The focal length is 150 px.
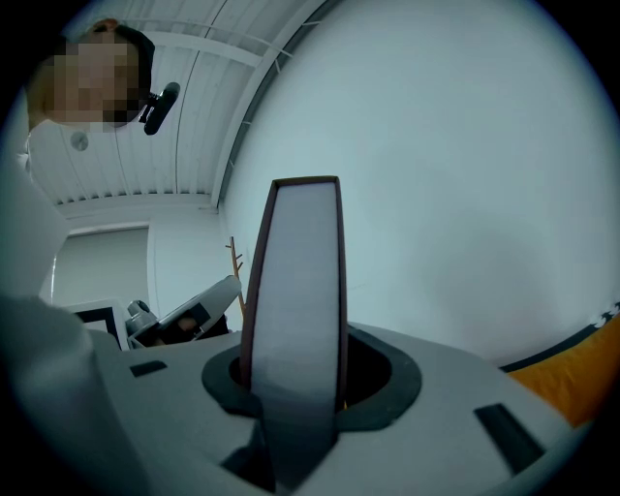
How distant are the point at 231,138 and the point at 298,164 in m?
1.177

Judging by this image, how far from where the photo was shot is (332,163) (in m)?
0.586

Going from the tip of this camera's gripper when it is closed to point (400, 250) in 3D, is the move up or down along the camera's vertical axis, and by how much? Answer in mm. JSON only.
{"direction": "up", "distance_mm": 45}

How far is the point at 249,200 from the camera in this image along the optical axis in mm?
1256

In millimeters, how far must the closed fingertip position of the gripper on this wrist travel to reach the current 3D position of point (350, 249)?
478

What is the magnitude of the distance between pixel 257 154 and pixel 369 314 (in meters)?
1.425

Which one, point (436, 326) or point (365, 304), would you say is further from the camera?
point (365, 304)

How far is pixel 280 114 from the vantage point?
2.774 ft

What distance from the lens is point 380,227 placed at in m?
0.472

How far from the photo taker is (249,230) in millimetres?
1292

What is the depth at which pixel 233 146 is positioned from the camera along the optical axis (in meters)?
1.445

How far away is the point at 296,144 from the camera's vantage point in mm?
744

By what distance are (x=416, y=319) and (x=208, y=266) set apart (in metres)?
2.146

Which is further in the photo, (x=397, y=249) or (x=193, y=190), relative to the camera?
(x=193, y=190)

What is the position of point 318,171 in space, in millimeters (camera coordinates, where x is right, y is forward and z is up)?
(18, 651, 359)

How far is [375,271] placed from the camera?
49.4 centimetres

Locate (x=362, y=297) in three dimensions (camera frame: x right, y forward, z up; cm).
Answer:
(18.4, 53.1, -19.0)

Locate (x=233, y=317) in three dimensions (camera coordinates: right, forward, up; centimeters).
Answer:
(-98.5, 158.0, -85.0)

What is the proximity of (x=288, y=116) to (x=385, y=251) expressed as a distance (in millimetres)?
1030

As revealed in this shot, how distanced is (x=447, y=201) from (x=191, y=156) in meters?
2.366

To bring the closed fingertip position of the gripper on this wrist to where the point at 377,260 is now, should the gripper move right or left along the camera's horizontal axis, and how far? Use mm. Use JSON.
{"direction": "right", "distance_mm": 224}

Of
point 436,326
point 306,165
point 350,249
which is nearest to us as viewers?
point 436,326

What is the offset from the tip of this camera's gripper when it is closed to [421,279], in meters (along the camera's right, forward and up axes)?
(0.331, 0.277, -0.042)

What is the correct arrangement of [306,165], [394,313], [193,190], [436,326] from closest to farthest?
[436,326], [394,313], [306,165], [193,190]

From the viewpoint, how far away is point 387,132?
15.92 inches

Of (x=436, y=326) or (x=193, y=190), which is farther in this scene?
(x=193, y=190)

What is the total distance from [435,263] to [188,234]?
246.4cm
